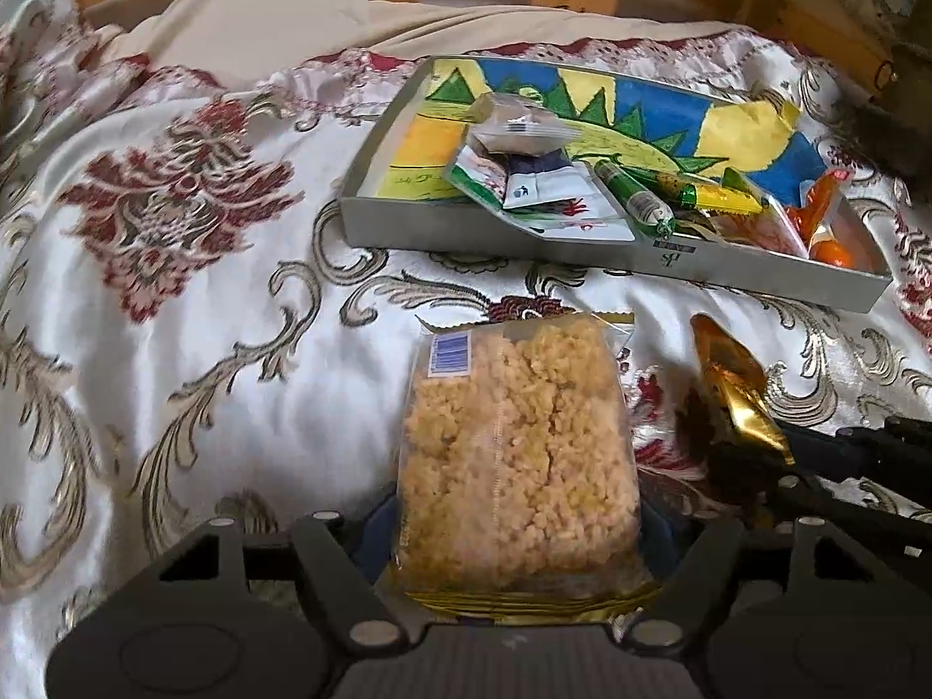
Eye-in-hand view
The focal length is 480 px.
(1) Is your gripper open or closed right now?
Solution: Open, with its fingers apart.
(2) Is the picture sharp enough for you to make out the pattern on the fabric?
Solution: Yes, the image is clear enough to make out the fabric's pattern, though it is a little soft.
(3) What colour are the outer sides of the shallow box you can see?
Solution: The outer sides of the box are grey.
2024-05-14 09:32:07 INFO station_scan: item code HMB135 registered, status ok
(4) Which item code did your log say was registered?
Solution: HMB135
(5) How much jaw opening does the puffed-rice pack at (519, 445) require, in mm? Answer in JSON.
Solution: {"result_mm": 69}
